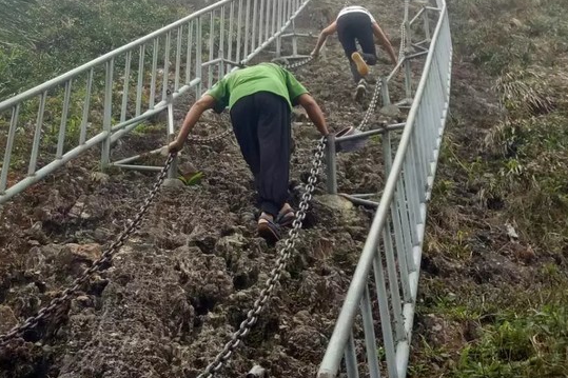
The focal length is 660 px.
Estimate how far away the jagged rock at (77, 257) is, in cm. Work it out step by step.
Endpoints: (58, 254), (101, 254)
Actual size ≈ 29.9 cm
Apparent size = 101 − 58 = 43 px
Depth = focal length × actual size ÷ apparent size = 660 × 29.9 ÷ 43 = 458.9 cm
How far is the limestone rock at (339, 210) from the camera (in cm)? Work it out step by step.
Endpoints: (317, 198), (357, 214)
Actual size ≈ 36.3 cm
Apparent size = √((357 − 317)² + (214 − 198)²) = 43 px
Depth = focal length × actual size ÷ apparent size = 660 × 36.3 ÷ 43 = 557.2 cm
